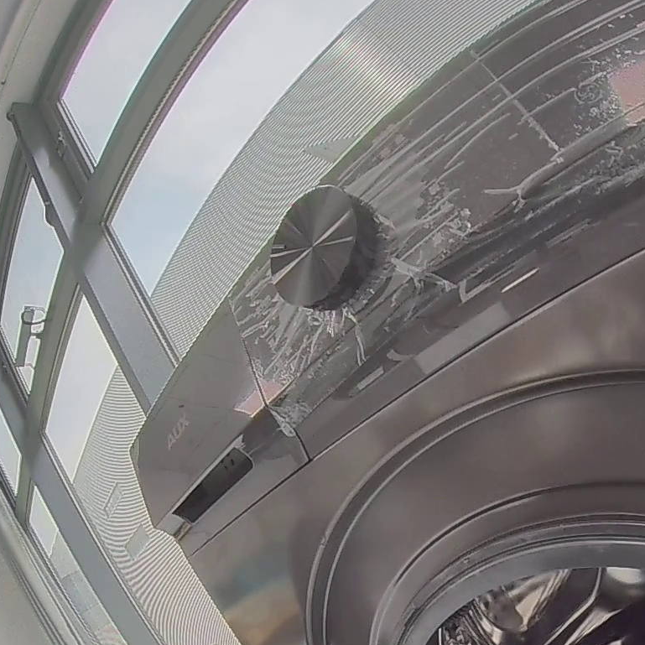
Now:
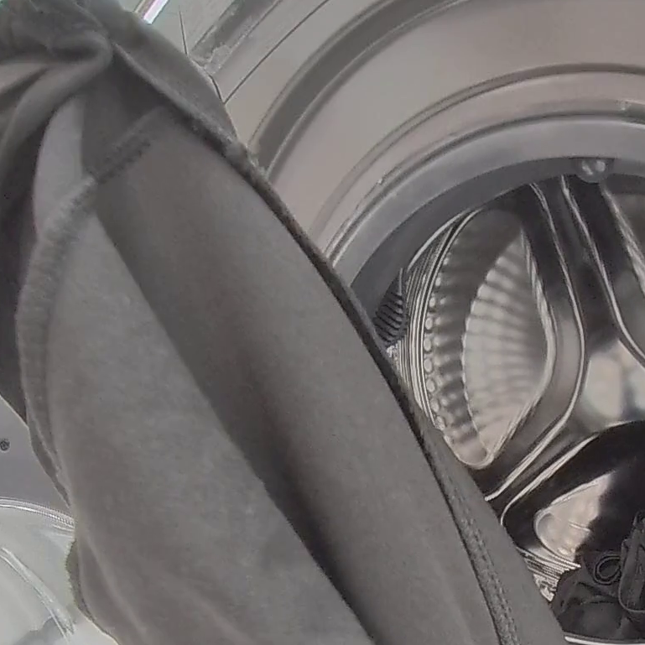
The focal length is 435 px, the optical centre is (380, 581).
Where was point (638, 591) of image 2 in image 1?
out of view
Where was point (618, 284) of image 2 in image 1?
hidden
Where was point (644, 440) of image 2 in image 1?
out of view
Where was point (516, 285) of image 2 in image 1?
hidden
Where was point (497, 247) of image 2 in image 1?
hidden
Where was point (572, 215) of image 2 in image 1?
hidden
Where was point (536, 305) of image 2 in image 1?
hidden
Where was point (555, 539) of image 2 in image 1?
out of view
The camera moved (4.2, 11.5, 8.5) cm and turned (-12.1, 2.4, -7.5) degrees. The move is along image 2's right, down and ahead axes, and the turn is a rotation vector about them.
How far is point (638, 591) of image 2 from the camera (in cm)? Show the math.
Same point in image 1: out of view, so can't triangulate
Depth by eye ≈ 30.8 cm
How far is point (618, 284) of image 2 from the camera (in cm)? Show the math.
Same point in image 1: hidden, so can't triangulate
Depth by eye ≈ 32.0 cm
